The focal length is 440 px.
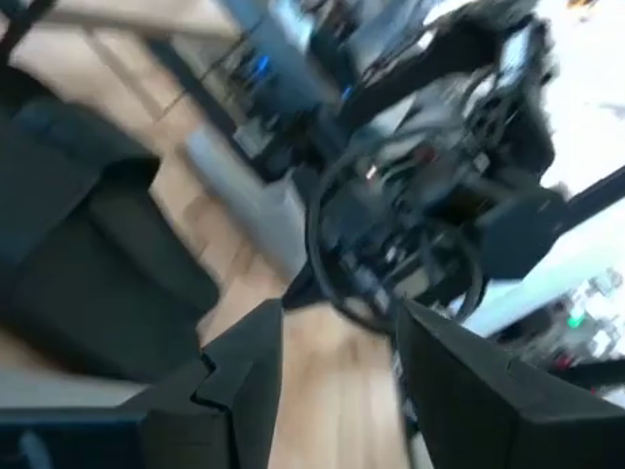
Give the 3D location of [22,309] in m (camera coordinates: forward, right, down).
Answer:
(0.207, -0.141, 0.036)

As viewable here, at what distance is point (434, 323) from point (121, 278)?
232 mm

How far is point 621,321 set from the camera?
3.275 metres

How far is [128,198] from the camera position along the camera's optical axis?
12.32 inches

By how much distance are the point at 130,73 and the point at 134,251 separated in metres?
0.362

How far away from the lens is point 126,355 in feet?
0.796

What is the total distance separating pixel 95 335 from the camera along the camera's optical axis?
0.234 meters

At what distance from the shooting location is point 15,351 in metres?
0.199

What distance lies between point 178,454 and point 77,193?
25.0 cm

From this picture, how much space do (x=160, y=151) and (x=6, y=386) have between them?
14.44 inches

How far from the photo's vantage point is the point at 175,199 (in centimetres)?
47.0

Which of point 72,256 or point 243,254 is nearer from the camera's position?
point 72,256

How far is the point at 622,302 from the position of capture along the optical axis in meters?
3.276

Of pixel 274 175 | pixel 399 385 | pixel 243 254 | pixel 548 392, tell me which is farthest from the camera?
pixel 274 175

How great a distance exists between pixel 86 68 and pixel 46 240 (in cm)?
32.3

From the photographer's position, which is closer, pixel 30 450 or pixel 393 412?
pixel 30 450

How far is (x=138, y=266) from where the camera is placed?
0.945 ft

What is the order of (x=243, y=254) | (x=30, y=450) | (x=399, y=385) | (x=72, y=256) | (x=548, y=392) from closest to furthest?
(x=30, y=450), (x=548, y=392), (x=72, y=256), (x=243, y=254), (x=399, y=385)

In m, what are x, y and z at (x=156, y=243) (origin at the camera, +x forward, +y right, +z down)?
(0.314, -0.113, 0.006)

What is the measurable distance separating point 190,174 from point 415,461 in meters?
0.408

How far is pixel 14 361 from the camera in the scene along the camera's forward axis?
0.643ft

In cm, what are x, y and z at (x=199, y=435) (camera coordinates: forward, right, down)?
(4.5, -1.2, 2.1)

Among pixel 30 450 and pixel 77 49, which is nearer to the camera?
pixel 30 450
